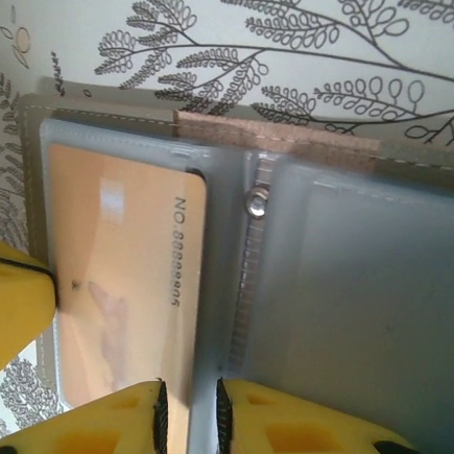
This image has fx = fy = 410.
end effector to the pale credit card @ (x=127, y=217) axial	2.0 centimetres
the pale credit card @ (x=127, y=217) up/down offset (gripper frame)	up by 3.7 centimetres
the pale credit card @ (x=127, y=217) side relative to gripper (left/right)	left
